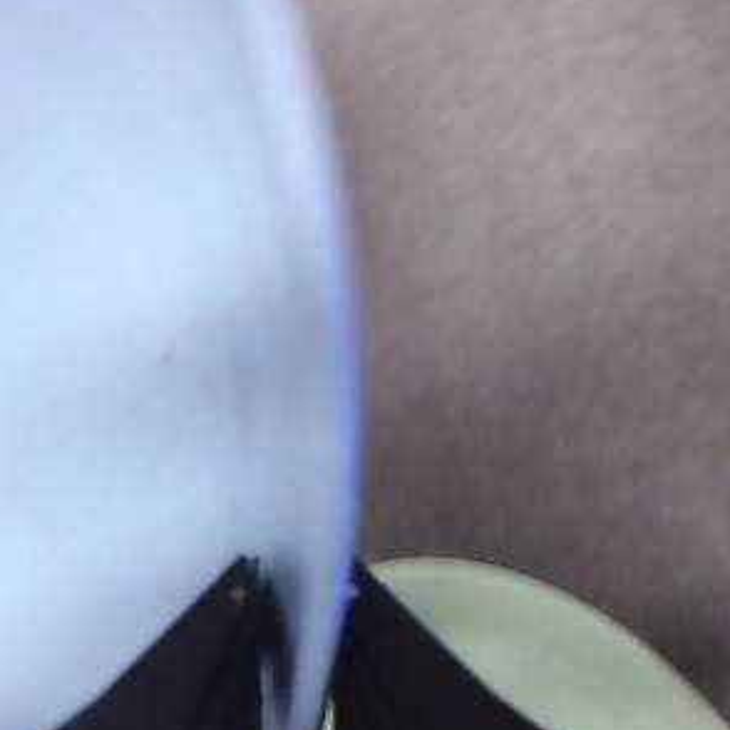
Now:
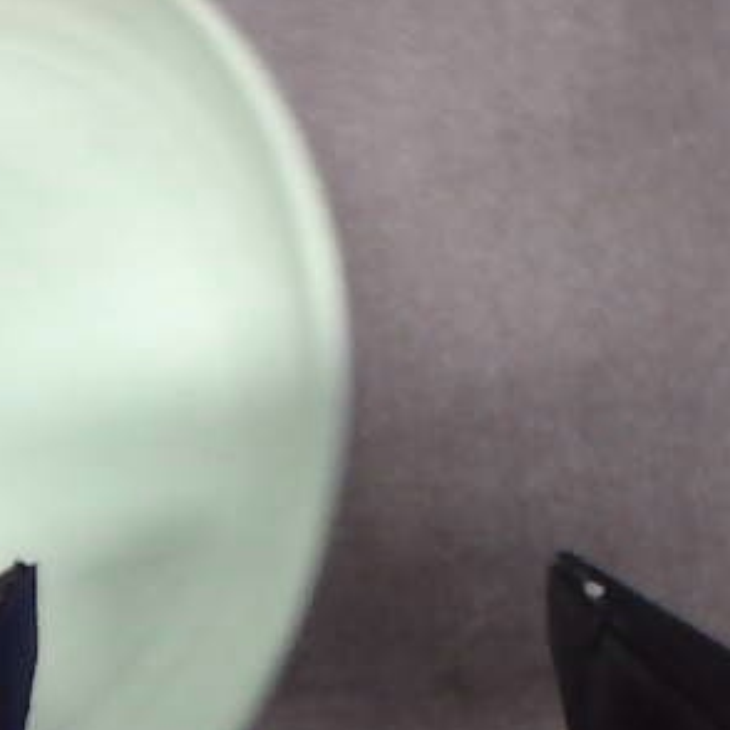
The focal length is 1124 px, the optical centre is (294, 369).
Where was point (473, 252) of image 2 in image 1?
[561, 315]
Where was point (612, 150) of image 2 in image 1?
[698, 177]
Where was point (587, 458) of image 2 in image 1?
out of view
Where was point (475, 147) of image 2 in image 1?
[541, 197]
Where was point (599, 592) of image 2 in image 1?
on the gripper
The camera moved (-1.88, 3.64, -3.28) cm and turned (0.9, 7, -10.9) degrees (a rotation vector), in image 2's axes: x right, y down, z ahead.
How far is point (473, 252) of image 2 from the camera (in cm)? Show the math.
Same point in image 1: (561, 315)
Lens distortion: small
Corrected for the turn = (561, 315) rotated by (-0.9, -7, 10.9) degrees = (424, 371)
Disparity in y = 371 - 252 = 119 px
Pixels from centre = 371 - 369 = 2 px
Depth = (focal length · move down - pixels from centre · move ahead) / disparity = (1124 · 3.64 - 2 · (-3.28)) / 119 = (4091.36 - (-6.56)) / 119 = 4097.92 / 119 = 34.4 cm
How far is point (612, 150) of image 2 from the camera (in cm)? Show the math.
Same point in image 1: (698, 177)
Lens distortion: small
Corrected for the turn = (698, 177) rotated by (-0.9, -7, 10.9) degrees = (575, 266)
Disparity in y = 266 - 150 = 116 px
Pixels from centre = 266 - 369 = -103 px
Depth = (focal length · move down - pixels from centre · move ahead) / disparity = (1124 · 3.64 - (-103) · (-3.28)) / 116 = (4091.36 - 337.84) / 116 = 3753.52 / 116 = 32.4 cm
